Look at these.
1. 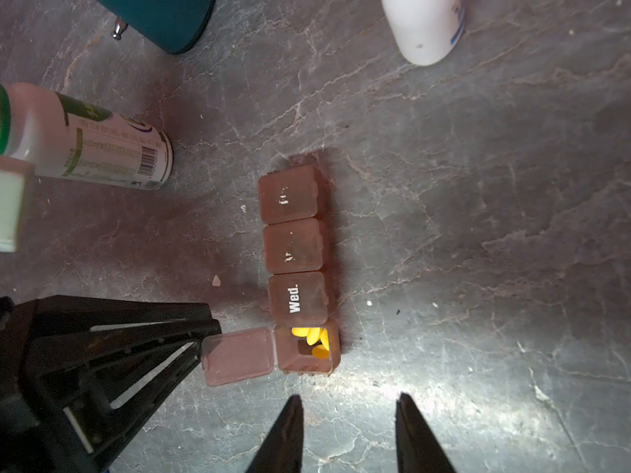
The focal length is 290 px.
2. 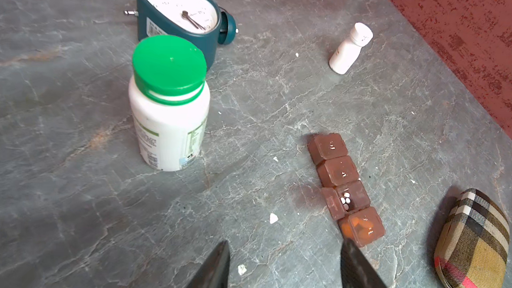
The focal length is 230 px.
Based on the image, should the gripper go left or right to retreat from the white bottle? left
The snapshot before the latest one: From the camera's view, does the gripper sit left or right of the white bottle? right
